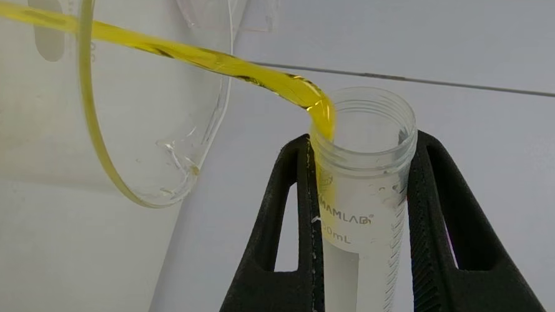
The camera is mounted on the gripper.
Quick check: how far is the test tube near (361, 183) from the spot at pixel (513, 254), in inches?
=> 10.5 inches
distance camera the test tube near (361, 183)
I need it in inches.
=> 5.9 inches
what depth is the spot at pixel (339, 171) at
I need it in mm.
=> 150 millimeters
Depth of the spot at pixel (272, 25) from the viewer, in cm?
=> 48.0 centimeters
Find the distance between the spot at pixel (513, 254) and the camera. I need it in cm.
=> 33.5 centimeters
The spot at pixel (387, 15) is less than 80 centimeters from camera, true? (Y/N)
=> Y
